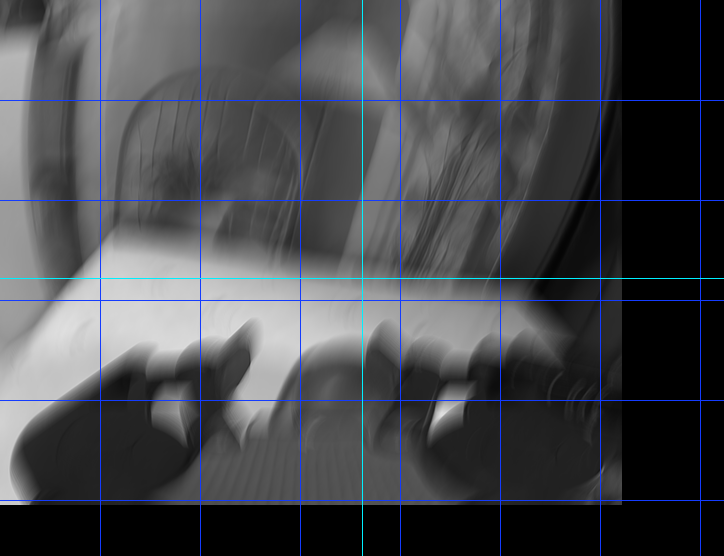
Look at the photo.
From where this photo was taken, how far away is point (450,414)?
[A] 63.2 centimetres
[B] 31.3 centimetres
B

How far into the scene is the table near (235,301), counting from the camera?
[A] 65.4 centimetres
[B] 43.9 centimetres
B

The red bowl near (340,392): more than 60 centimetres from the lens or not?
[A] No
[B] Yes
A

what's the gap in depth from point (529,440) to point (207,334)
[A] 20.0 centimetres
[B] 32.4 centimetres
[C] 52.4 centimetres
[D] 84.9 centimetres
B

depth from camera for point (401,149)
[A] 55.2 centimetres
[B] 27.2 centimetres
A

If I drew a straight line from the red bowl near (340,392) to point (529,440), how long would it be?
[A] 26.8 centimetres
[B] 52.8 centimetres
A

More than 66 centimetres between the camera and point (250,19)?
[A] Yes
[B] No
B

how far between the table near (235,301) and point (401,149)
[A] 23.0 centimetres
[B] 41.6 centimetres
B

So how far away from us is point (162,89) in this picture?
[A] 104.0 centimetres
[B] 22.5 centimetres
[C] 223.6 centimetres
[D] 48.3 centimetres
D

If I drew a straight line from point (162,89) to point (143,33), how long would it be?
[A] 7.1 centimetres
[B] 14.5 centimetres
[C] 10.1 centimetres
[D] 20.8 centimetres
B

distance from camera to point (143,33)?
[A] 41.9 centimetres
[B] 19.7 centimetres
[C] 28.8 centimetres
A

